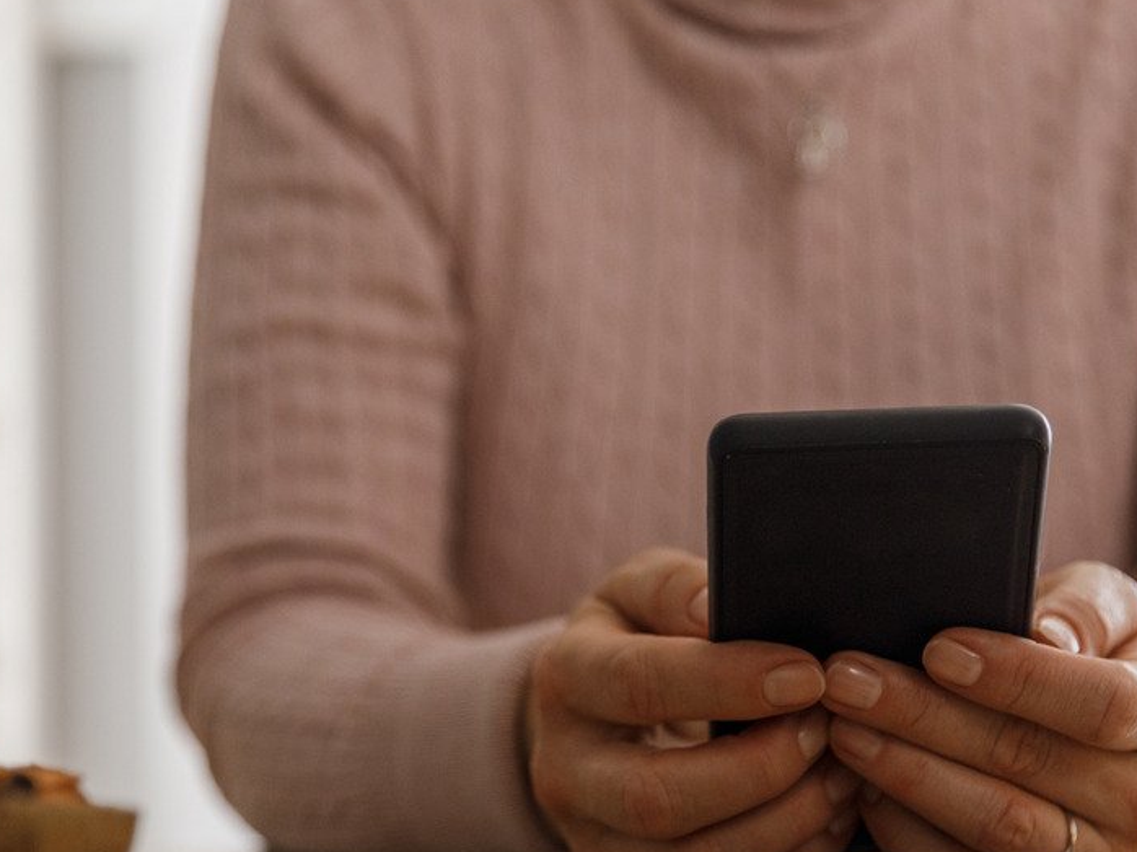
I'm wondering whether the black smartphone is less wide than 6.9in.
=> yes
Looking at this photo, what's the depth of the black smartphone? In inches, please. No need to be exact. Answer in a sentence.
=> The photo places the black smartphone at a depth of 24in.
